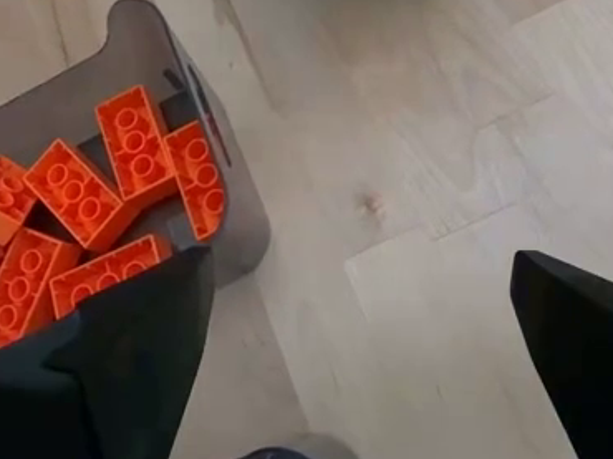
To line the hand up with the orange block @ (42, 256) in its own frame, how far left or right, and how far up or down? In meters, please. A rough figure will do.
It's 0.16m left and 0.09m down.
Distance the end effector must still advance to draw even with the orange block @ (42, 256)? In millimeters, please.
Approx. 162mm.
